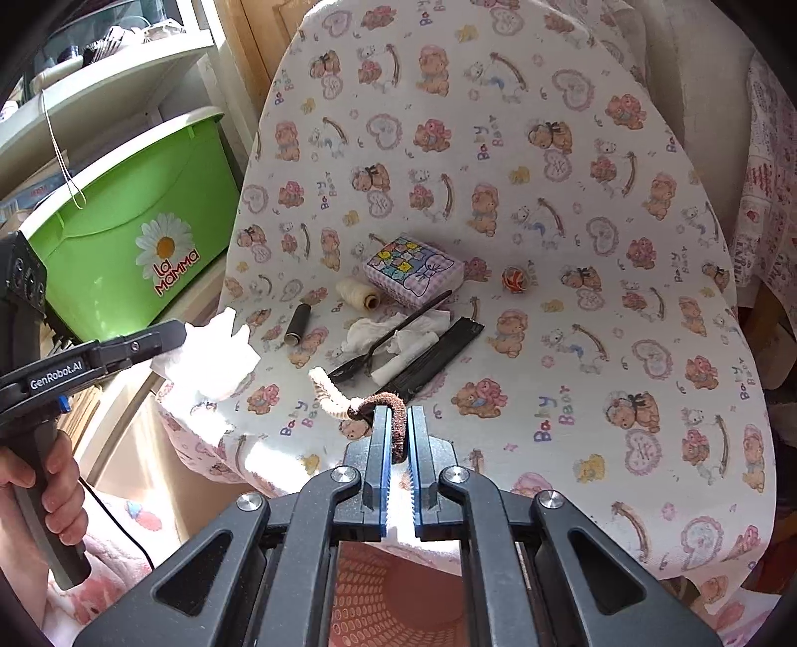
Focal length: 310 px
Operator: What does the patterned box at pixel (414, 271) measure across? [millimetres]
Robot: ~78 millimetres
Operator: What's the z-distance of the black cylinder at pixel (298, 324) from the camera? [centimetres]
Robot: ~28.2 centimetres
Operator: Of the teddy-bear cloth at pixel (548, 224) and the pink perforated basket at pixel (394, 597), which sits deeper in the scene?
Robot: the pink perforated basket
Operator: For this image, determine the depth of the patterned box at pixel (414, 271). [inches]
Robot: ~9.9 inches
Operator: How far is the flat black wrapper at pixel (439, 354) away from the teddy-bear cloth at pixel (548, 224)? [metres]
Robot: ~0.158 metres
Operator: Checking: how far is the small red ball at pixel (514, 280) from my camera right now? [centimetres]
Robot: ~24.2 centimetres
